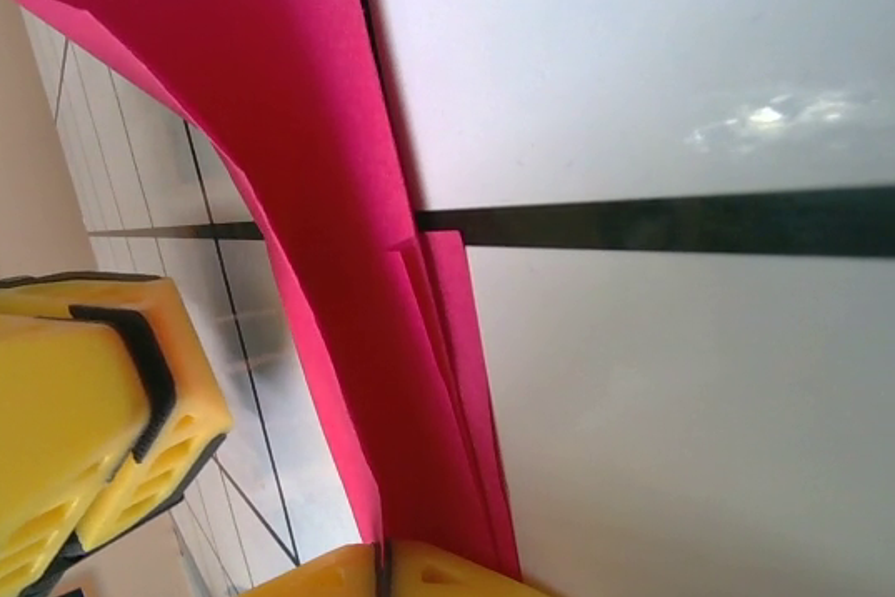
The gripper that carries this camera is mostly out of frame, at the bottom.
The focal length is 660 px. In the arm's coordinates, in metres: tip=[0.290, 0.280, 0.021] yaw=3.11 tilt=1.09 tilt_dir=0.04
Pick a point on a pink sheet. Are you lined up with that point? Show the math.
Pink sheet: at (235, 25)
Going straight down, the gripper lands at: (450, 551)
Error right in the image: about -0.029 m
Error up in the image: about 0.070 m
Image right, in the arm's axes = (cos(yaw), sin(yaw)) = (cos(3.11), sin(3.11)) = (-1.000, 0.032)
Image up, in the arm's axes = (-sin(yaw), cos(yaw)) = (-0.032, -1.000)
Move = error right * image right + error up * image up = -0.029 * (-1.000, 0.032) + 0.070 * (-0.032, -1.000) = (0.027, -0.071) m
Target = tip + move = (0.290, 0.280) + (0.027, -0.071) = (0.317, 0.209) m
Distance to move = sqrt(0.027^2 + (-0.071)^2) = 0.076 m
Lined up (within 0.02 m)? 0.076 >= 0.02, so no
